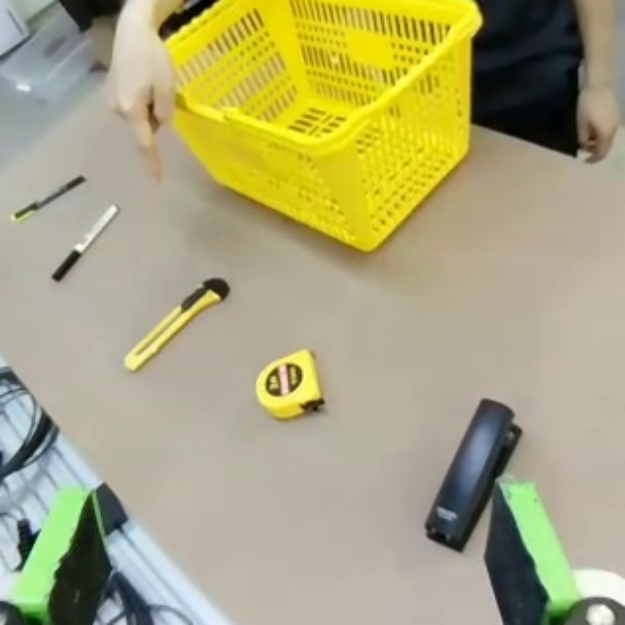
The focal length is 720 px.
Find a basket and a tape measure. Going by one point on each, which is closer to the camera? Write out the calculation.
Basket: at (322, 103), depth ≈ 96.8 cm
Tape measure: at (288, 389), depth ≈ 66.1 cm
Compare the depths: 66.1 < 96.8
Answer: tape measure
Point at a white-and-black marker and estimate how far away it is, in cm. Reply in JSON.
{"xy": [77, 251], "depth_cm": 93.9}
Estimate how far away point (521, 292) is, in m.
0.668
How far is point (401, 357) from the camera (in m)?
0.668
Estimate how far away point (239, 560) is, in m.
0.584
